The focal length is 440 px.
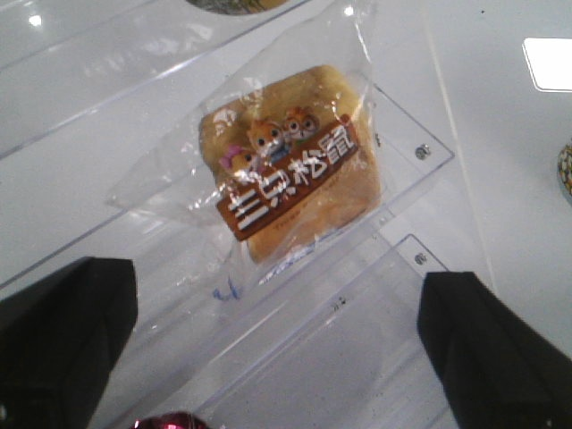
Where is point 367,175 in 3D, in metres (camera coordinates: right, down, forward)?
(0.037, -0.009, 0.198)

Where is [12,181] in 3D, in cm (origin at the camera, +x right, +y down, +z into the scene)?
(-22.5, -1.1, 36.3)

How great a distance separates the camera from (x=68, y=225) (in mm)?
344

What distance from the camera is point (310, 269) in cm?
33.1

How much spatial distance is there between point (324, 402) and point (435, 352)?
0.218 metres

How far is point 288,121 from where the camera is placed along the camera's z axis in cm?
17.3

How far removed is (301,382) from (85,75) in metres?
0.340

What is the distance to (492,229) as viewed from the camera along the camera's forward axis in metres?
0.351

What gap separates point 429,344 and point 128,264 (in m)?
0.071

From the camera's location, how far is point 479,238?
1.138 ft

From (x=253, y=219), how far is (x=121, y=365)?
0.190 metres

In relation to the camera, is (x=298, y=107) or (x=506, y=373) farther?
(x=298, y=107)

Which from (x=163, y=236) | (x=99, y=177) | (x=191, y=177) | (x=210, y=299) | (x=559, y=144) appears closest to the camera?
(x=191, y=177)

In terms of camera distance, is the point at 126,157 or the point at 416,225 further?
the point at 126,157

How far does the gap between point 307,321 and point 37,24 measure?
0.409 metres

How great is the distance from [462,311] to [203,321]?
24.8 centimetres

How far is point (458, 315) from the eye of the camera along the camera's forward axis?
3.49 inches

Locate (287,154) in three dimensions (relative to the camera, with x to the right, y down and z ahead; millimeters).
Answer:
(0, -16, 170)

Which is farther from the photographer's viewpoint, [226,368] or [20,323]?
[226,368]

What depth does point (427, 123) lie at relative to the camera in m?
0.403

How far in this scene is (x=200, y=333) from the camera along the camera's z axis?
30.5 cm

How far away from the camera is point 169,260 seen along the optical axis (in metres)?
0.332

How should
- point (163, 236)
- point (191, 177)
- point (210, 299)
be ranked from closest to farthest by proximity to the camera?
point (191, 177) < point (210, 299) < point (163, 236)
